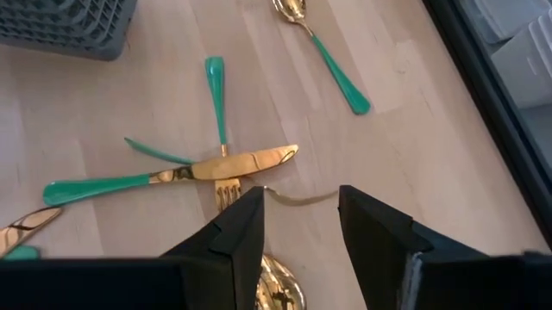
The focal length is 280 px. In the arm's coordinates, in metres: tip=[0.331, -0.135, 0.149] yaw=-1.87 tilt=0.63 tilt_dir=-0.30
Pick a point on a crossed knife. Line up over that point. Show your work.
Crossed knife: pixel (226, 165)
Spot straight below the gripper: (286, 217)
Offset right in the image: about -0.053 m
Offset up in the image: about 0.043 m
Image right, in the arm's axes = (cos(yaw), sin(yaw)) = (cos(-1.87), sin(-1.87)) = (-0.295, -0.956)
Image up, in the arm's axes = (-sin(yaw), cos(yaw)) = (0.956, -0.295)
Move = offset right * image right + offset up * image up = -0.053 * (-0.295, -0.956) + 0.043 * (0.956, -0.295) = (0.057, 0.038) m
Goal = tip + move = (0.331, -0.135) + (0.057, 0.038) = (0.388, -0.097) m
Distance to move = sqrt(0.057^2 + 0.038^2) = 0.069 m
Lined up before moving (within 0.02 m)? 0.069 >= 0.02, so no
